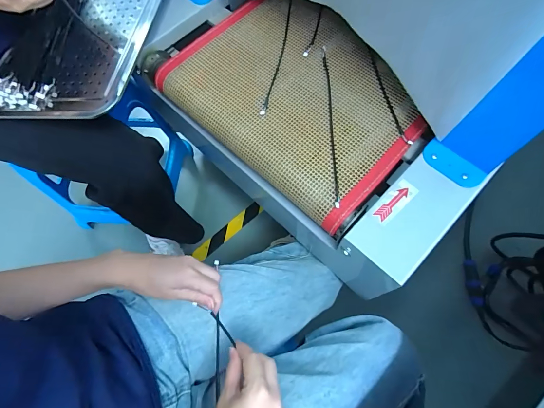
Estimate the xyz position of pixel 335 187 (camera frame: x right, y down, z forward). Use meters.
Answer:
(0.087, -0.023, 0.424)

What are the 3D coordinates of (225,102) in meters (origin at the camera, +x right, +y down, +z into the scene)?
(-0.073, -0.160, 0.489)

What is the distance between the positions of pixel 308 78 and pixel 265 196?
202 mm

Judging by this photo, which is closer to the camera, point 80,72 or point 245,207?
point 80,72

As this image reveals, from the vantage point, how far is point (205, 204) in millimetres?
1097

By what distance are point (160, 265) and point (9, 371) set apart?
6.04 inches

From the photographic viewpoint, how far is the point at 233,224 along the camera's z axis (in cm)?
102.9

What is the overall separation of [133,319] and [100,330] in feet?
0.128

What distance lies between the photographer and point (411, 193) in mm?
401

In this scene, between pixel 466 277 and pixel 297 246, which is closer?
pixel 297 246

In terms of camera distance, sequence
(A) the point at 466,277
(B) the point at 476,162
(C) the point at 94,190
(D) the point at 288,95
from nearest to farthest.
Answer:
(B) the point at 476,162 < (D) the point at 288,95 < (C) the point at 94,190 < (A) the point at 466,277

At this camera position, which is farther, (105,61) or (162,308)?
(105,61)

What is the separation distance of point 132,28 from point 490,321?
1116 mm

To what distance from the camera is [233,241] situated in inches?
39.63

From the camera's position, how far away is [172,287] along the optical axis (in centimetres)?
36.0

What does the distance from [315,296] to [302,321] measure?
44 millimetres

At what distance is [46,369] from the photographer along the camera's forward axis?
29.2cm

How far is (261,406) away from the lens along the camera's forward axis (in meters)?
0.282

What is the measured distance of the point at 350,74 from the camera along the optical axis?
1.605ft

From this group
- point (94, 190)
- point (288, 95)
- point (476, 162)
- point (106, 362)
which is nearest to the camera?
point (106, 362)

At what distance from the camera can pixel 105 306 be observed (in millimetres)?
423

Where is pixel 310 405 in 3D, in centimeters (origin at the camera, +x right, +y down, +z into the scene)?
(4.6, 23.7, 36.5)

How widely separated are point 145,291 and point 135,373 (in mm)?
93
